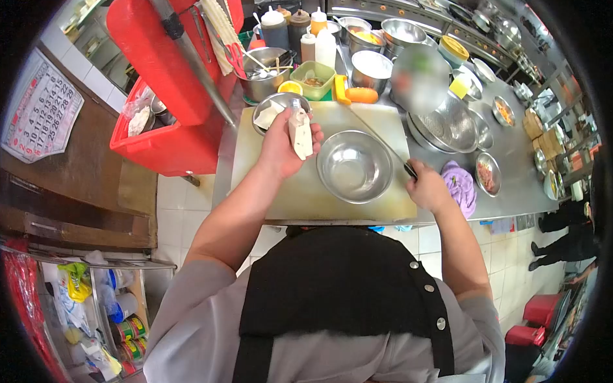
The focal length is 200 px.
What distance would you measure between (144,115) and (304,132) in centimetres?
71.1

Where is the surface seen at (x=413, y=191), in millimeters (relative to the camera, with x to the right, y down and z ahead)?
(235, 0, 395)

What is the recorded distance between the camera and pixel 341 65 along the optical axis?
63.1cm

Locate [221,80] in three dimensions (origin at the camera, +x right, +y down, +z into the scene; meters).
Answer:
(-0.294, -0.390, 0.572)

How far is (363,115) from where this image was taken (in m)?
0.508

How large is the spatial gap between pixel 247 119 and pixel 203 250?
1.364 ft

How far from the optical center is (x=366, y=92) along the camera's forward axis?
1.730 ft

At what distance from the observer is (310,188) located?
0.538 meters

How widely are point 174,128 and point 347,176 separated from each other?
0.558 meters

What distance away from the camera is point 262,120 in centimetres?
46.9

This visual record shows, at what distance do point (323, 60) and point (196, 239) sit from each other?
606mm

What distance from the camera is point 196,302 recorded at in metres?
0.164

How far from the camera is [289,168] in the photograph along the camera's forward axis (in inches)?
14.40

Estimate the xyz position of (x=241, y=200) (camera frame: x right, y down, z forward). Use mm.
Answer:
(-107, 15, 316)

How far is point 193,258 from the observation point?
0.908 ft

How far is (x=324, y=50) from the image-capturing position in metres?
0.505

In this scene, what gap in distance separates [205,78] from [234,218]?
353 mm
